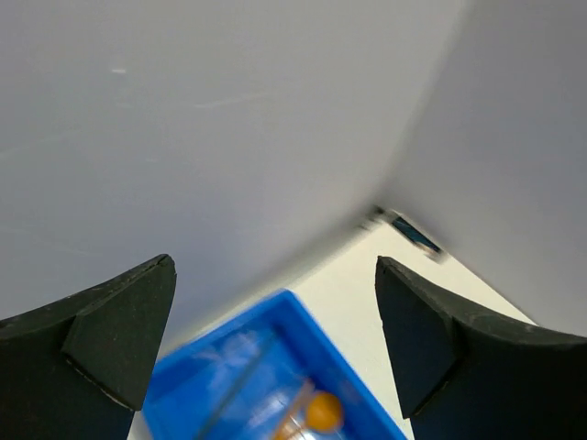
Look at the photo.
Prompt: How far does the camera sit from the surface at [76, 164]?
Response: 22.8 cm.

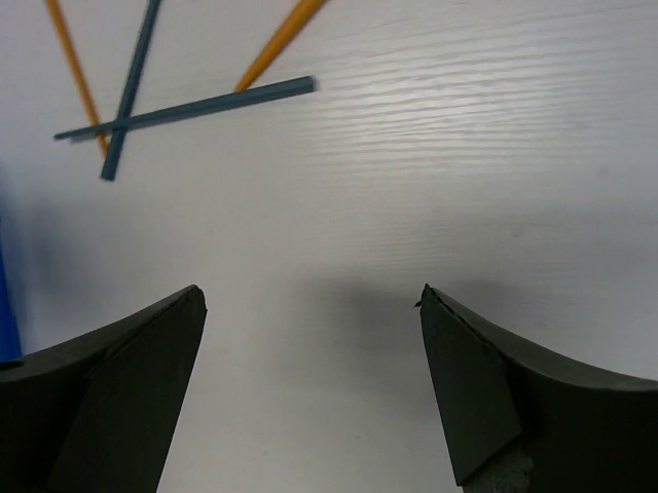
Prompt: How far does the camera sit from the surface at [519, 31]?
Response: 18.8 cm.

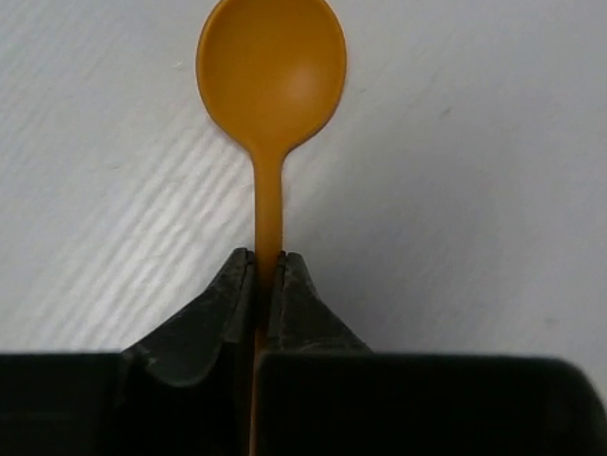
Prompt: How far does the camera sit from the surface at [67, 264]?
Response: 14.9 cm.

